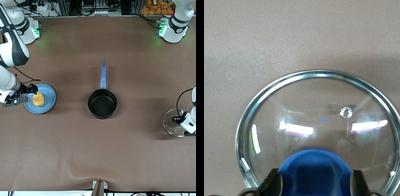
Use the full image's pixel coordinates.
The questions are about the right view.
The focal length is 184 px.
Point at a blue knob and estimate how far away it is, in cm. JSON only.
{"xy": [314, 189], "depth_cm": 14.2}
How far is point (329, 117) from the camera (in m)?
0.183
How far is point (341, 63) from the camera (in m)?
0.171
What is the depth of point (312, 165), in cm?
13.8
